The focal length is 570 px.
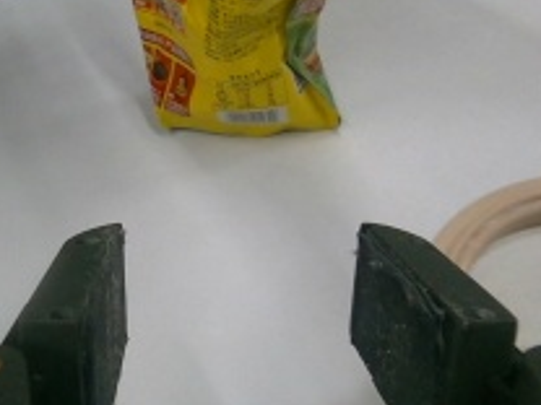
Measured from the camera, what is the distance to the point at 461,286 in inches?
3.24

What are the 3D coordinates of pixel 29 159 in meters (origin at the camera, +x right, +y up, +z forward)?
(-0.137, 0.025, 0.310)

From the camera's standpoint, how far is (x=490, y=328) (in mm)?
74

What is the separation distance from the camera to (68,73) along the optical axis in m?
0.359

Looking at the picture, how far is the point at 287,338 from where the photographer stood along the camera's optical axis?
222mm

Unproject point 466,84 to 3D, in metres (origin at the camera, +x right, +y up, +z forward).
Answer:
(0.099, 0.060, 0.309)

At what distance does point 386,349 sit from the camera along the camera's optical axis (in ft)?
0.306

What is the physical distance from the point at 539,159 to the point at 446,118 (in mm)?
47

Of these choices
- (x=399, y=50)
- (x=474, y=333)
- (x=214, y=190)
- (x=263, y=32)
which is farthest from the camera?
(x=399, y=50)

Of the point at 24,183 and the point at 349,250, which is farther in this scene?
the point at 24,183

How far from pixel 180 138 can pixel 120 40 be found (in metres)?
0.114

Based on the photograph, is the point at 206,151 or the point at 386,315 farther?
the point at 206,151

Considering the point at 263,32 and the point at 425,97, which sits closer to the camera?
the point at 263,32

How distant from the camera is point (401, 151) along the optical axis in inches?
11.14

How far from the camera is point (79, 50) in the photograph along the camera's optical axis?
37.5 centimetres

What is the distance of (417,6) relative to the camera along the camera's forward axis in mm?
361

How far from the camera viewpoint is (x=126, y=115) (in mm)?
324

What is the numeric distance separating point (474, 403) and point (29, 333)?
0.059 m

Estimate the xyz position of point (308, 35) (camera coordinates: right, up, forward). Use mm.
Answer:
(16, 76, 268)

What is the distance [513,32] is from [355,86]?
0.092 m

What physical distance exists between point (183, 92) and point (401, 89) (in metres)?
0.115

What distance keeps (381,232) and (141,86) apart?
269 millimetres

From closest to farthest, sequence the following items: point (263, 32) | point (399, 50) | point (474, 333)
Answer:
point (474, 333) → point (263, 32) → point (399, 50)
